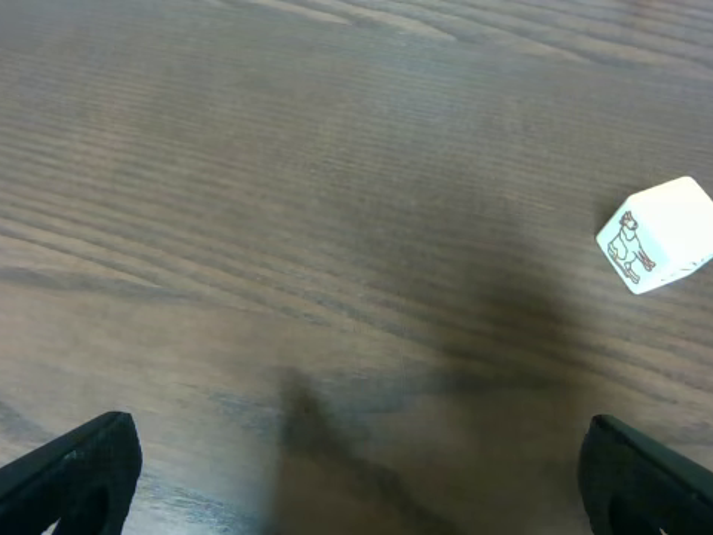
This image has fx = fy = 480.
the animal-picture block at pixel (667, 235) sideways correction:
right: 0.113 meters
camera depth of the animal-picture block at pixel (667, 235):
0.173 meters
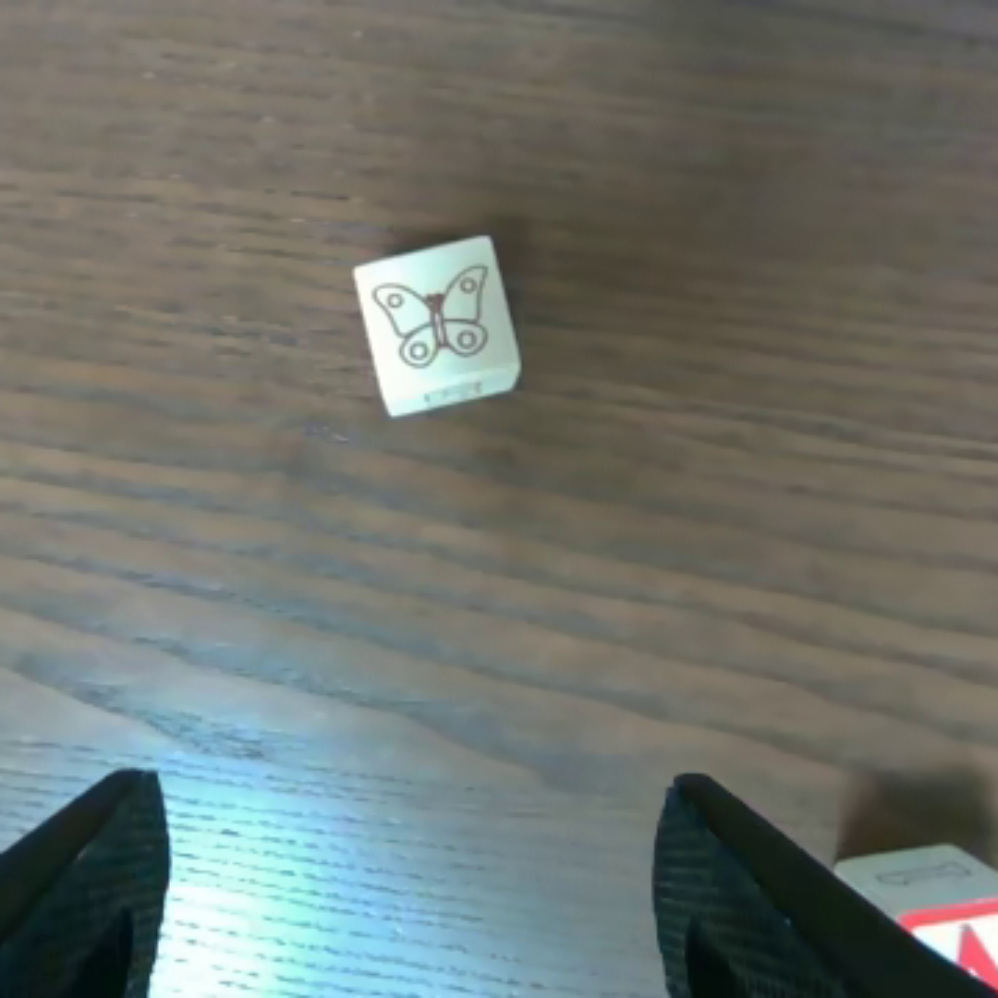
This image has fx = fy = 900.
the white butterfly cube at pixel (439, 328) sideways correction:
right: 0.008 meters
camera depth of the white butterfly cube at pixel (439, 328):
0.191 meters
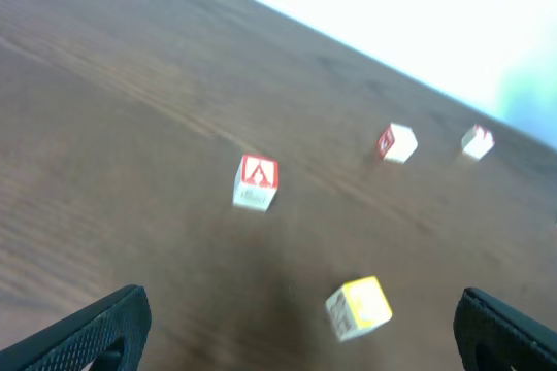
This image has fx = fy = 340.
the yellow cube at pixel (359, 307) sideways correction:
right: 0.040 meters
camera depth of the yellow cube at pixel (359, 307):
0.225 meters
